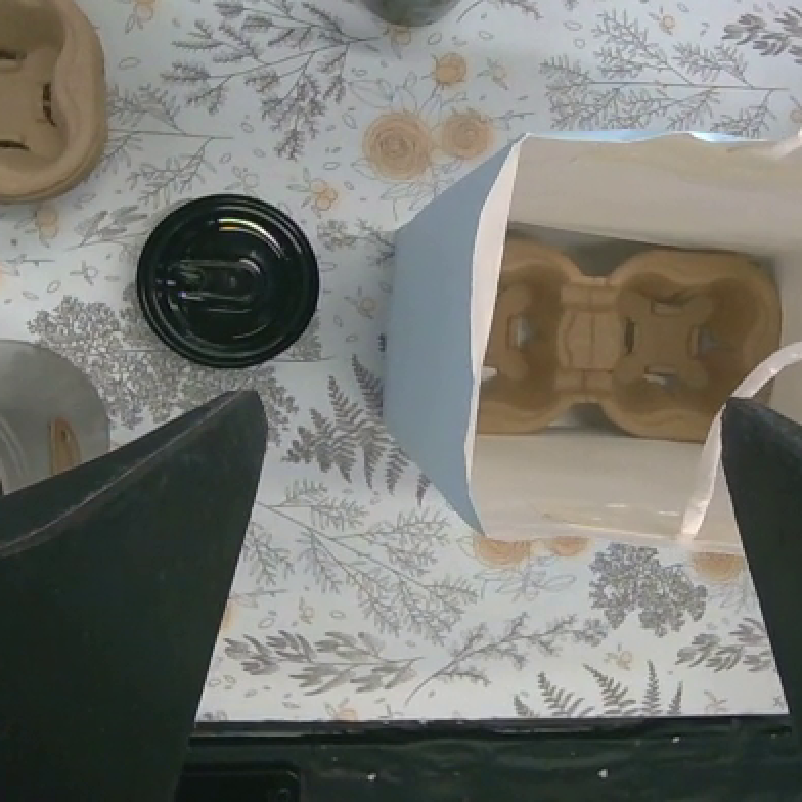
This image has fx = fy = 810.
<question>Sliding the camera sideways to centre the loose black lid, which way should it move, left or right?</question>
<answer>Left.</answer>
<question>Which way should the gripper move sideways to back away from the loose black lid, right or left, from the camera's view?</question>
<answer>Right.</answer>
